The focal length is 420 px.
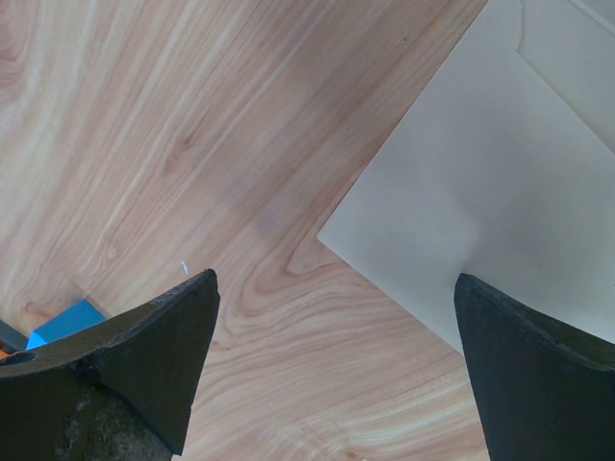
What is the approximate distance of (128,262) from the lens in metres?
0.224

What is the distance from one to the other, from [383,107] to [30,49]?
0.161 m

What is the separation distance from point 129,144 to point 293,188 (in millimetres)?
81

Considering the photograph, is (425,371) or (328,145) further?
(425,371)

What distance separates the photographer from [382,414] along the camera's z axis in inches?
7.55

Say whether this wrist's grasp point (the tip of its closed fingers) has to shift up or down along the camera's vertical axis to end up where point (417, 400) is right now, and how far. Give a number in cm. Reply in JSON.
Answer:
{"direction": "down", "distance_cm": 5.7}

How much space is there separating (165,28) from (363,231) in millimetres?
105

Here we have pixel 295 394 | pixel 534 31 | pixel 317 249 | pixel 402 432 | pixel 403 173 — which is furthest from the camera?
pixel 295 394

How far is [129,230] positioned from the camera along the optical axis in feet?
0.700

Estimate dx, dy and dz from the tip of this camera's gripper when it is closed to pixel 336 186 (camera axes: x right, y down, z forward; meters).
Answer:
(0.000, -0.035, 0.005)

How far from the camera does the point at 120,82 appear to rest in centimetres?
17.7

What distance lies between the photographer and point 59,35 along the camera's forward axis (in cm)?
18.1

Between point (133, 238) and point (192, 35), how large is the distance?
0.106 m

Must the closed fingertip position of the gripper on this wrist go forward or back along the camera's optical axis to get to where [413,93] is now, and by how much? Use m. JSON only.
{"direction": "back", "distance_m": 0.020}

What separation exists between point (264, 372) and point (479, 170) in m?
0.148

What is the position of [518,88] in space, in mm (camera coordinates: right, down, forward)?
(60, -41, 114)

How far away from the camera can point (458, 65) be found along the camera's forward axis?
0.119 m

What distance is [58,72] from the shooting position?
189mm

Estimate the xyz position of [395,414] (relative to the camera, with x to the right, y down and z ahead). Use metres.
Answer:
(0.041, 0.085, 0.189)

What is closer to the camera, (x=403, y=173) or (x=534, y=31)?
(x=534, y=31)

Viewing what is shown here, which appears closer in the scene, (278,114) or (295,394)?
(278,114)

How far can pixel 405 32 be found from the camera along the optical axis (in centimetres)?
12.3

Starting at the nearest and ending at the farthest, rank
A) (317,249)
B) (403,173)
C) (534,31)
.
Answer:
(534,31)
(403,173)
(317,249)

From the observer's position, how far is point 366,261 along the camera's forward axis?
0.527 ft

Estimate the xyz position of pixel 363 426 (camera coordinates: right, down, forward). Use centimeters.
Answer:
(2.8, 9.6, 20.1)

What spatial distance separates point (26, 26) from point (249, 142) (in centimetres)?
11.3

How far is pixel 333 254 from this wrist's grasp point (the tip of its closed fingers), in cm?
2.0
